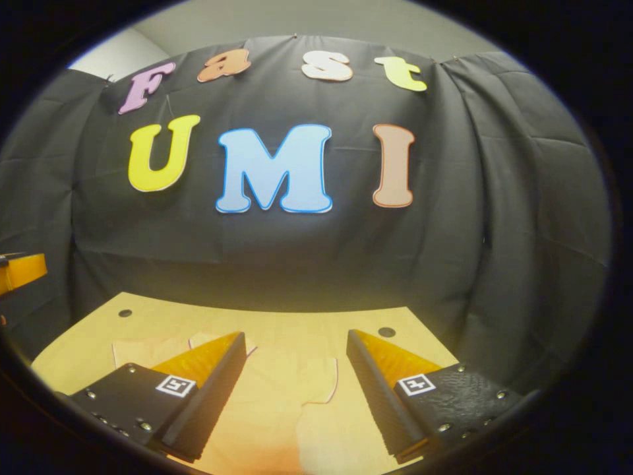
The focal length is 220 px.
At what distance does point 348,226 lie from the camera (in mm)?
664

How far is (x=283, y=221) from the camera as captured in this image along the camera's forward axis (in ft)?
2.13

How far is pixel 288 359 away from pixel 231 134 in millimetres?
806

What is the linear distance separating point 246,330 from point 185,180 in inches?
23.56

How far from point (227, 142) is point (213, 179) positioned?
0.16 metres

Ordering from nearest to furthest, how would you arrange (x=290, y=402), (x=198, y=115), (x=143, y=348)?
(x=290, y=402)
(x=143, y=348)
(x=198, y=115)

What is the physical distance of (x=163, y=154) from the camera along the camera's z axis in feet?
1.93

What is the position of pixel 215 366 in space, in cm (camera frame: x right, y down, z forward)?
(-5.2, 7.8, 8.4)

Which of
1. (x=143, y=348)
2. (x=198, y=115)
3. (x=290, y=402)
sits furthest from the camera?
(x=198, y=115)

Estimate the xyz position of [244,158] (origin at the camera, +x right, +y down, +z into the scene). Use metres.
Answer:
(-0.230, -0.300, 0.626)

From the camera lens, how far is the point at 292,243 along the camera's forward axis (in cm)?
65.7

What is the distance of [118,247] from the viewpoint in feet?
1.83

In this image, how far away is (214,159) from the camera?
623 millimetres

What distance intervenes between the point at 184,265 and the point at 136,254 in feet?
0.74

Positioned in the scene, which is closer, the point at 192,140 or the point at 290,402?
the point at 290,402

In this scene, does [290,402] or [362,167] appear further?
[362,167]

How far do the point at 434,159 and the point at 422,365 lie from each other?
0.81 meters

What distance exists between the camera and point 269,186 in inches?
25.02

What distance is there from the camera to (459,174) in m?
0.65

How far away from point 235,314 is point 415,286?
0.64 metres

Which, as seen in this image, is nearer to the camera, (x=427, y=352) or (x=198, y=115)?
(x=427, y=352)

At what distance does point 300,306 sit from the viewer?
688mm

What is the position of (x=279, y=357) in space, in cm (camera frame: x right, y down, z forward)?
(-8.3, 33.3, 43.4)
